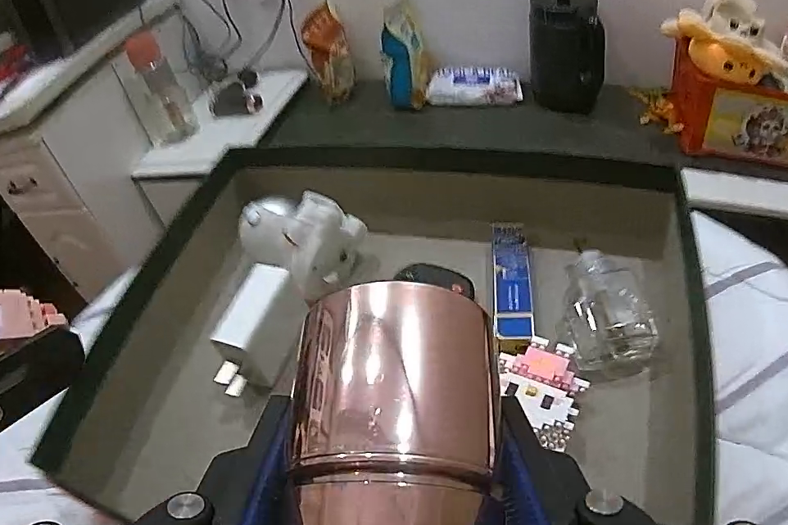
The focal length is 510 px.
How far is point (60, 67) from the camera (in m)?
0.796
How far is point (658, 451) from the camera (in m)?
0.193
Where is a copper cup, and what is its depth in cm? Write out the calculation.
Position in the image: (397, 382)
Endpoints: (293, 417), (498, 432)
Span in the image = √((498 - 293)² + (432 - 417)²) = 206 px
Real span ≈ 4.2 cm
Depth = focal length · real span / span in the image = 510 · 4.2 / 206 = 10.4 cm
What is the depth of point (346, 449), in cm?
8.9
